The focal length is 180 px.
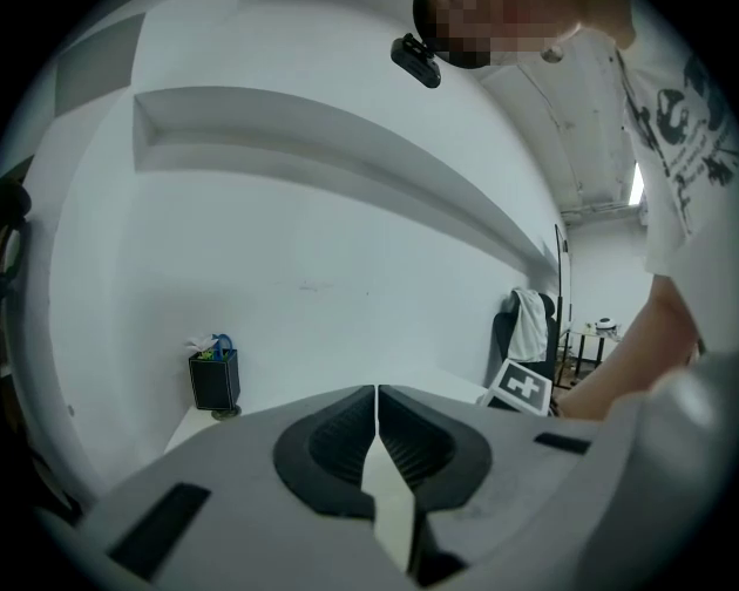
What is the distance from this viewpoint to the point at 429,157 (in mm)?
458

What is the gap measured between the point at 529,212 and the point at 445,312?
0.987 m

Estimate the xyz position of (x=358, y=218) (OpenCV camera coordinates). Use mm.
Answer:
(-35, -237, 519)

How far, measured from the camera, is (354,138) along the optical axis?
0.416 m

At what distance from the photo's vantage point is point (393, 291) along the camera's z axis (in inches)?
22.86

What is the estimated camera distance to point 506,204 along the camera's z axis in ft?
2.195

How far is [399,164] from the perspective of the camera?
0.519 metres

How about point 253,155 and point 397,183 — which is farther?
point 397,183

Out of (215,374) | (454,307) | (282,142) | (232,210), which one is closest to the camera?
(215,374)

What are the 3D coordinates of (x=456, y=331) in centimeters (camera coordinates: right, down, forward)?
(39.7, 16.4, 74.8)

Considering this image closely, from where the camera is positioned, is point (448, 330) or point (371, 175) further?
point (448, 330)

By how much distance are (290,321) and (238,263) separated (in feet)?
0.649

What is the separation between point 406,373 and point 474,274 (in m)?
0.586

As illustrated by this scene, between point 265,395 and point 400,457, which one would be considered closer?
point 400,457

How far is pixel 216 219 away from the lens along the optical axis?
13.50 inches

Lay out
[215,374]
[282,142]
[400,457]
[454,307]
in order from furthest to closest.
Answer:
[454,307]
[282,142]
[215,374]
[400,457]

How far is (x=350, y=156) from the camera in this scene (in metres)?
0.494

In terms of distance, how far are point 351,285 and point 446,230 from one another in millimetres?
500

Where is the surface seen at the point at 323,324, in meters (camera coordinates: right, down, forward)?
(-0.128, 0.080, 0.477)

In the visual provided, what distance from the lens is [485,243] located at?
0.862m

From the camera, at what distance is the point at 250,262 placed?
0.389 m

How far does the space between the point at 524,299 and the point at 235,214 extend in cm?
138.6

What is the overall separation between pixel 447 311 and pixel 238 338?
73.6 cm
